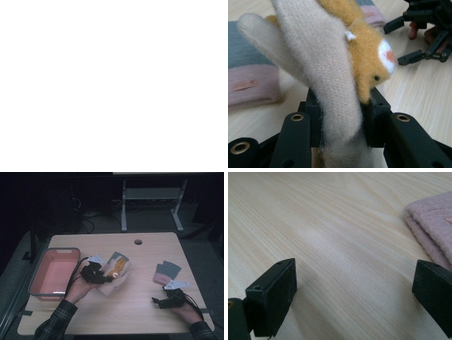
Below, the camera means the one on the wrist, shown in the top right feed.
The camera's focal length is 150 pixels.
camera range to the pink cuff at pixel (238, 70):
193 mm
camera-to-point at (416, 160) distance:
50 mm
closest between the point at (382, 128) and the point at (401, 101):
the point at (382, 128)
the point at (433, 68) vs the point at (441, 26) farther:
the point at (433, 68)
camera range to the point at (409, 68):
305 mm
estimated depth of the point at (411, 11):
302 mm
